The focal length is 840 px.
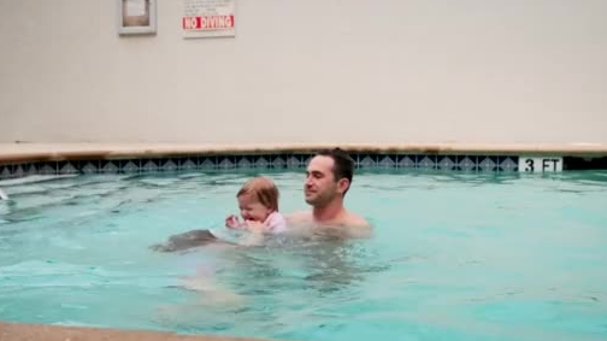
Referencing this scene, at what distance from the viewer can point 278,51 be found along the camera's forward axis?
30.7 ft

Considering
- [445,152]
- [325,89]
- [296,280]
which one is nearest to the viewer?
[296,280]

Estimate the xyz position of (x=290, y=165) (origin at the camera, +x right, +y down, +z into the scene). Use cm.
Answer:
(-12, -5, 818)

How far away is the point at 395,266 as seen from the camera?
354cm

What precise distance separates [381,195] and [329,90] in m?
3.27

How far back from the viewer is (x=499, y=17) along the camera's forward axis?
8707 mm

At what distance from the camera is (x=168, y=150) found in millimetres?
7890

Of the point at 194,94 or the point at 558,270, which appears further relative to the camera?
the point at 194,94

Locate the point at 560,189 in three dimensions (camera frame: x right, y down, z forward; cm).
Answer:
(191, 14, 629)

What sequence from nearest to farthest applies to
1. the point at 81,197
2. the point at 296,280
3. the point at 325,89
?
the point at 296,280 < the point at 81,197 < the point at 325,89

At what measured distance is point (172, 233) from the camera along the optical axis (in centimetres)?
456

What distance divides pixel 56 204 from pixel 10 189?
85 centimetres

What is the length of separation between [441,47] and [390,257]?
552 cm

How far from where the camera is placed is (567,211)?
5.26 metres

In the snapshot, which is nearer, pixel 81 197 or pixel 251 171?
pixel 81 197

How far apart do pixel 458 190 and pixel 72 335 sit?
504cm

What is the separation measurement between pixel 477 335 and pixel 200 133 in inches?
290

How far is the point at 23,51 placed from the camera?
10019 mm

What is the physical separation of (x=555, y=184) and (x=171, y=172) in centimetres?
341

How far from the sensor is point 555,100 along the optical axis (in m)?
8.62

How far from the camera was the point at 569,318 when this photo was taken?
8.86 feet

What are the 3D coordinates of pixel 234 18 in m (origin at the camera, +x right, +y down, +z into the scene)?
(-0.77, -1.69, 9.44)
